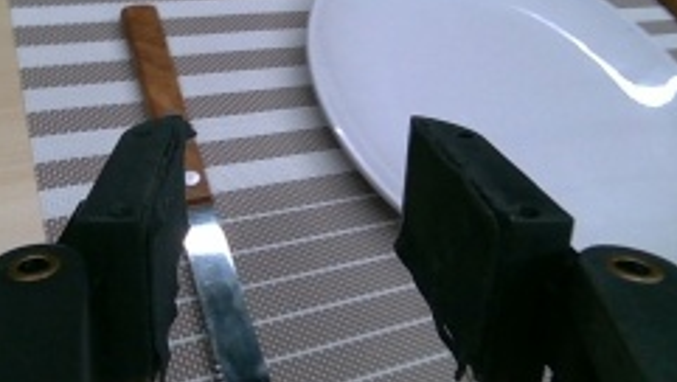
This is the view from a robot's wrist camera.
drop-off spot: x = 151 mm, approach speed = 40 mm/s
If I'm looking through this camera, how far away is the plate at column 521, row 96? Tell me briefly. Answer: 300 millimetres, roughly.
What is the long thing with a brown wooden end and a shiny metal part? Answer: A knife.
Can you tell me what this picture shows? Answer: A gripper's two dark jaws are held over a striped placemat with a wooden-handled knife and a white plate on it.
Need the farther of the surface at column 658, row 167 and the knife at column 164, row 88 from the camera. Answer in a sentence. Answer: The more distant is the surface at column 658, row 167.
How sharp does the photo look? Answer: It looks rather soft and a bit grainy.
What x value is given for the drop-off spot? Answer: 151 mm
